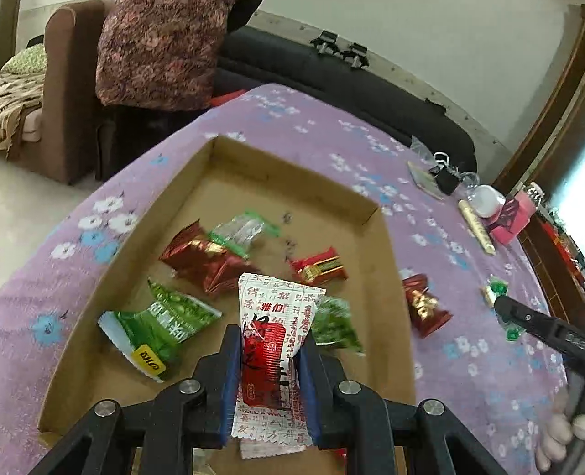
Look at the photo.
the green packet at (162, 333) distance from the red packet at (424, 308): 23 cm
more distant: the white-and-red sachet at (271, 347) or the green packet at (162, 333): The green packet
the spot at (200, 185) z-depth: 27 cm
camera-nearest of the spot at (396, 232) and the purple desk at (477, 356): The purple desk at (477, 356)
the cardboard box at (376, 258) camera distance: 28 cm
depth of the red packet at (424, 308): 24 cm
